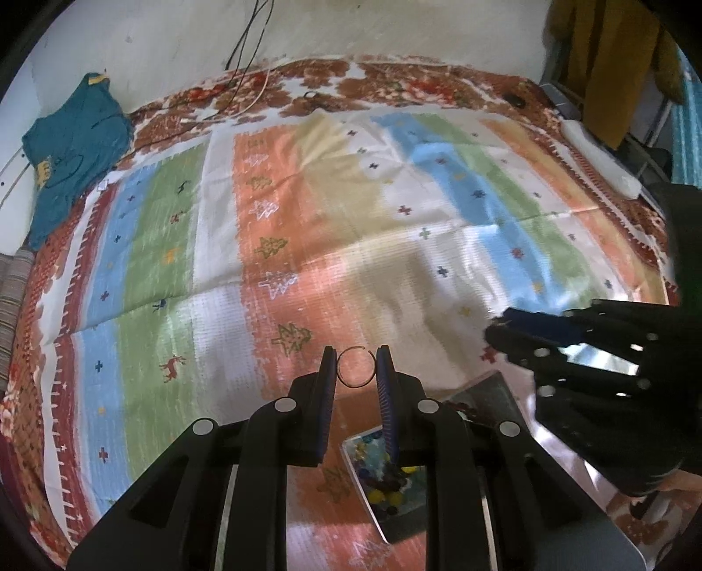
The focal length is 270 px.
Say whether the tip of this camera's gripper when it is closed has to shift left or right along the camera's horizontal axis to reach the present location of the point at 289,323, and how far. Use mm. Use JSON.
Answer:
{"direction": "left", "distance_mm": 68}

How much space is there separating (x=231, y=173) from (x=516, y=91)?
3.482 feet

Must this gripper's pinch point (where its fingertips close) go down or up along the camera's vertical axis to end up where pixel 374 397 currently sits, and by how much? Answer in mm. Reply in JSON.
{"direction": "down", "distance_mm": 67}

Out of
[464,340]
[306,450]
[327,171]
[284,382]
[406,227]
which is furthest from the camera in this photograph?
[327,171]

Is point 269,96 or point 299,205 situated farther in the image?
point 269,96

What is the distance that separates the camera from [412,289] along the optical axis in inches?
11.97

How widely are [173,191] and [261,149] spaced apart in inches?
7.01

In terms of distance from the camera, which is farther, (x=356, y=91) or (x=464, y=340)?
(x=356, y=91)

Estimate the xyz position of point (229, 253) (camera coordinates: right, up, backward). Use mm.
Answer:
(-160, 46, -313)

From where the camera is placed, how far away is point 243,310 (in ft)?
0.89

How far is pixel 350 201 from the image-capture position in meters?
0.37

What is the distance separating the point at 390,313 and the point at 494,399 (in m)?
0.14

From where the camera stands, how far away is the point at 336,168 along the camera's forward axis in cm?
41.0

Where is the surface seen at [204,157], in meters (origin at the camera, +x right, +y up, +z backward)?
(-0.294, 0.257, -0.418)

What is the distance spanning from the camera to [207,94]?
56.0 cm

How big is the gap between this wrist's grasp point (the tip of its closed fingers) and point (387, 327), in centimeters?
15.2

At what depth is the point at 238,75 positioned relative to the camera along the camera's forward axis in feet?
1.94

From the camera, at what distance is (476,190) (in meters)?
0.40

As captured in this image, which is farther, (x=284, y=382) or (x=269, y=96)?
(x=269, y=96)

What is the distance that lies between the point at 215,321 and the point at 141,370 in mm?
112

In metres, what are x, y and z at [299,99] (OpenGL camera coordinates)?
(-0.146, 0.495, -0.564)

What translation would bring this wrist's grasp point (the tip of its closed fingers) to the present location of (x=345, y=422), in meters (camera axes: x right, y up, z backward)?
(-0.010, -0.087, -0.097)

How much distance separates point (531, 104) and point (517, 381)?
1055 mm

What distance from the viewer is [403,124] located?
1.705 feet

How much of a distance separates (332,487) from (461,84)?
1069mm

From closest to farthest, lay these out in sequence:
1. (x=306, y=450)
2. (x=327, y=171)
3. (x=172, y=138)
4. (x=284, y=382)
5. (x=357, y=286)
(x=306, y=450)
(x=284, y=382)
(x=357, y=286)
(x=327, y=171)
(x=172, y=138)

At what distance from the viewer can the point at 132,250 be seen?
304 mm
